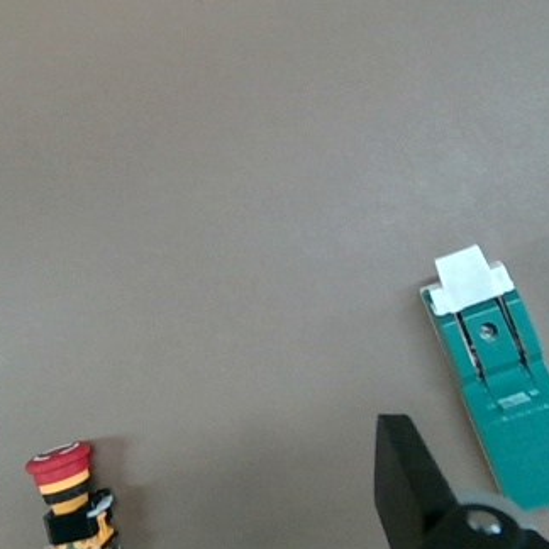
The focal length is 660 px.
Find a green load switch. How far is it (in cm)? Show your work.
Position in the image: (478, 314)
Endpoints: (464, 399), (546, 366)
Size in the image = sqrt((546 - 464)^2 + (399 - 366)^2) = 88 px
True size: about 4.3 cm
Distance from the camera = focal length * true size / size in the image = 660 * 4.3 / 88 = 32.2 cm
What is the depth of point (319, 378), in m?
0.380
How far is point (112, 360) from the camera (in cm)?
41.0
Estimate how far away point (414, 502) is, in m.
0.117
